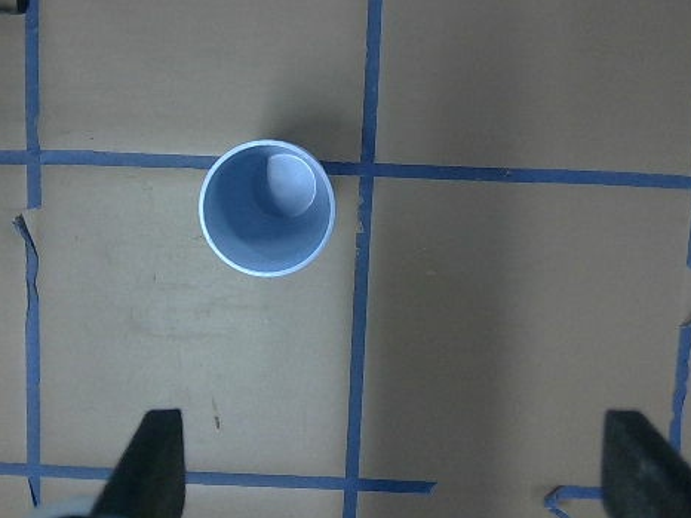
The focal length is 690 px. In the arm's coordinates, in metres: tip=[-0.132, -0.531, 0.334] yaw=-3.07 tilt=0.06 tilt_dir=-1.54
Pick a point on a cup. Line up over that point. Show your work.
Cup: pixel (266, 199)
Going straight down, the gripper lands at: (354, 232)
Offset right in the image ≈ -0.063 m
Offset up in the image ≈ 0.026 m
Image right, in the arm's axes = (cos(yaw), sin(yaw)) = (cos(-3.07), sin(-3.07)) = (-0.997, -0.072)
Image up, in the arm's axes = (-sin(yaw), cos(yaw)) = (0.072, -0.997)
Move = offset right * image right + offset up * image up = -0.063 * (-0.997, -0.072) + 0.026 * (0.072, -0.997) = (0.065, -0.021) m
New position = tip + move = (-0.132, -0.531) + (0.065, -0.021) = (-0.067, -0.552) m
Distance to move = sqrt(0.065^2 + (-0.021)^2) = 0.068 m
Lined up already (within 0.02 m)? 0.068 >= 0.02, so no
